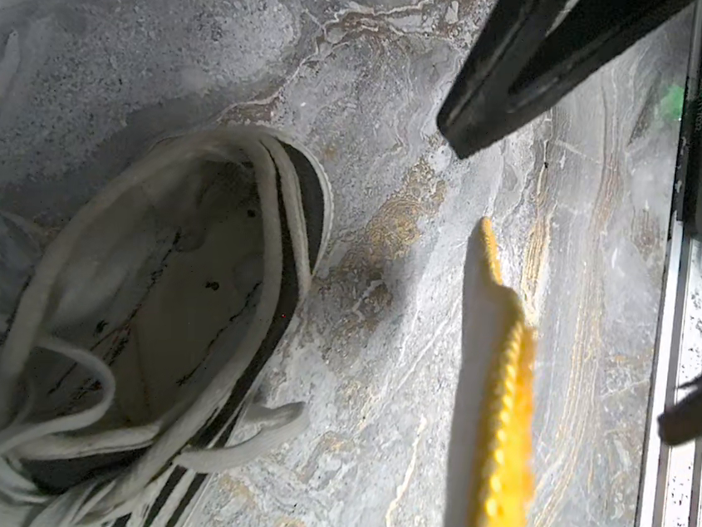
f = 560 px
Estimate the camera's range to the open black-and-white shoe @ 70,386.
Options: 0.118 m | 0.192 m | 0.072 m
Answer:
0.192 m
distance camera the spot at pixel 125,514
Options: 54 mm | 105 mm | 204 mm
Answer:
204 mm
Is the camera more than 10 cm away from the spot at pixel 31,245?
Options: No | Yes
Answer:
Yes
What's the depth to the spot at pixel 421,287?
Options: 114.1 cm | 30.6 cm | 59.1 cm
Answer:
30.6 cm
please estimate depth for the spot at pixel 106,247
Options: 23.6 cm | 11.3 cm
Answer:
23.6 cm
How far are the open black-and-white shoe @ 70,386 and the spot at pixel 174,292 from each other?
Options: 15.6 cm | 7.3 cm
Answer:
7.3 cm
